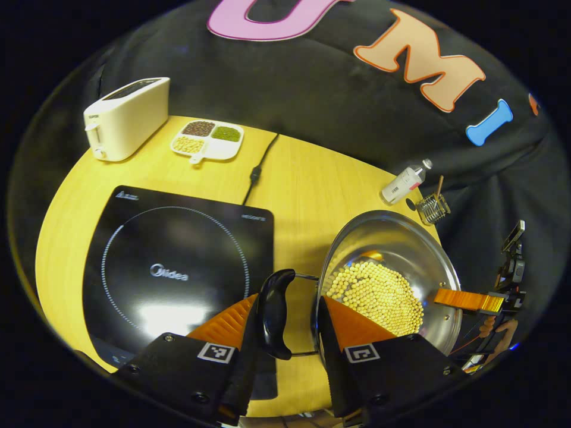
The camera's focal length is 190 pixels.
Question: dist the spot at <225, 272> to the wooden table at <303, 190>, in cm?
Answer: About 26.5 cm.

Question: What's the z-distance of the black induction cooktop at <172, 267> from the camera, in cm?
Answer: 18.4 cm or so.

Question: From where the camera sits, does the steel pot at <416, 249> lie nearer than the black handle at <273, 312>? (yes/no)
Answer: No.

Question: Is the wooden table at <303, 190> farther from the camera than the spot at <225, 272>, or is it the other way around?
Answer: The wooden table at <303, 190>, it's more distant.

Question: Please compare the spot at <350, 163> and the spot at <454, 223> and say which is nearer to the camera.
Answer: The spot at <350, 163> is the nearer one.

